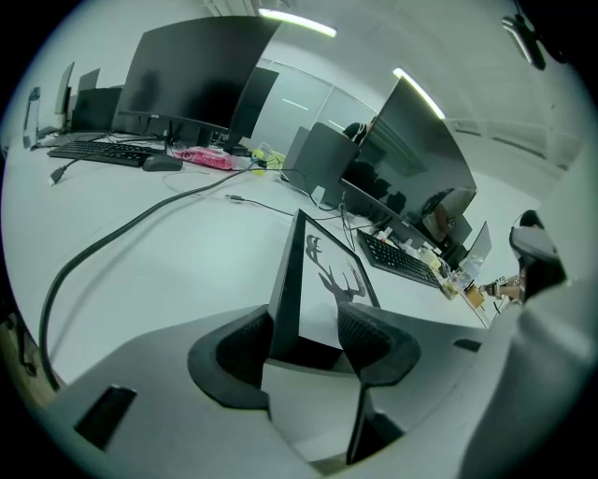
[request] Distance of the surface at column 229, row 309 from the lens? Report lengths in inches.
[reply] ~4.0 inches.
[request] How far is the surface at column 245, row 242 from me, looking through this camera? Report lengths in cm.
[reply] ~17.4 centimetres.
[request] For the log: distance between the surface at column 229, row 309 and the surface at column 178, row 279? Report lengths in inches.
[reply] ~2.1 inches.
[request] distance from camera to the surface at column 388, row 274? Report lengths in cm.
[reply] ~28.8 centimetres.
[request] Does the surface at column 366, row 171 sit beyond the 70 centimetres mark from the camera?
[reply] No.
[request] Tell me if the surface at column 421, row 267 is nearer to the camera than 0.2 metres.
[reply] No.
